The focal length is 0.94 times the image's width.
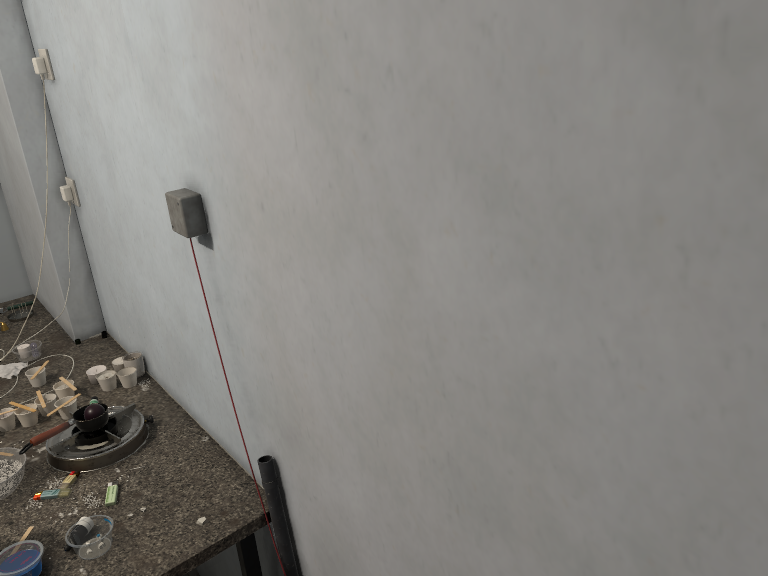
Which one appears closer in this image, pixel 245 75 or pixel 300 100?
pixel 300 100

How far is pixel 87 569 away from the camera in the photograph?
1.397 meters

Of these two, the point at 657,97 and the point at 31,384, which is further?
the point at 31,384

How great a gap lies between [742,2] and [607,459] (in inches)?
16.51

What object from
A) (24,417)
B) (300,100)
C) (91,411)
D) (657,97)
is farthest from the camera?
(24,417)

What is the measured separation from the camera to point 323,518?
1.349m

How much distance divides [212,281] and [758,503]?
1110mm

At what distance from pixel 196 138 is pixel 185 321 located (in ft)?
1.756

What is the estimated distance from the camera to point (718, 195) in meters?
0.527

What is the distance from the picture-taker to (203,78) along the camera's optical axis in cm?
120.3

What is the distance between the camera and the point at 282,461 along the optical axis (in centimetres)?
143.8

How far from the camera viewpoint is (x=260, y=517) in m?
1.498

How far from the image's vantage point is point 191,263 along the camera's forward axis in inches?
60.34

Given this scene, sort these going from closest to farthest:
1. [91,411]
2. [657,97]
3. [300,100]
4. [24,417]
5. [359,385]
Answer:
1. [657,97]
2. [300,100]
3. [359,385]
4. [91,411]
5. [24,417]

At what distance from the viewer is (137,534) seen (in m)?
1.479

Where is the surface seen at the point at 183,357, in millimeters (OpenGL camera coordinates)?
(-498, -173, -1794)

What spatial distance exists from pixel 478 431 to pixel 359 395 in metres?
0.268

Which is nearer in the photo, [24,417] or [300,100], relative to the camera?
[300,100]

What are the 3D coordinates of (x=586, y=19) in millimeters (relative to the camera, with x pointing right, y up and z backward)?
(161, 213, -573)

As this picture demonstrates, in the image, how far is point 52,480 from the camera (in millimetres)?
1682

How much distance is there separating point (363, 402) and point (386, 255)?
0.273 metres

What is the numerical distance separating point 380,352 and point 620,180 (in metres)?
0.482

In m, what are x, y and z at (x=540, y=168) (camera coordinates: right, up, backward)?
(0.143, 0.109, -0.659)
